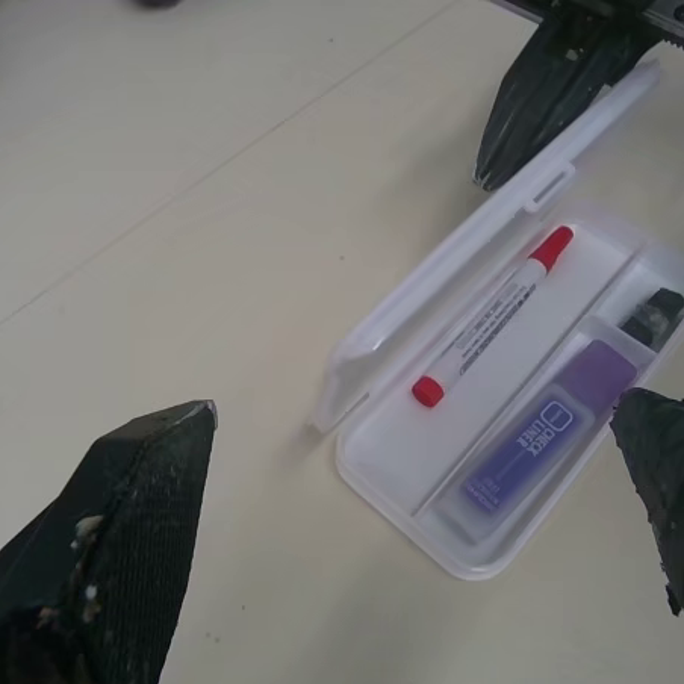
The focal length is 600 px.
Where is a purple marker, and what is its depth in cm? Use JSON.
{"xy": [596, 377], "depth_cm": 26.2}
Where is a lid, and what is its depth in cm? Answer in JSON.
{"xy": [542, 185], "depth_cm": 20.4}
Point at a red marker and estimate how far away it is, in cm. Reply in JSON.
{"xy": [454, 362], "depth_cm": 27.2}
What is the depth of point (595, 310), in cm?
29.4
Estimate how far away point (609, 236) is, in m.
0.315
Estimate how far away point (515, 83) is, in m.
0.224
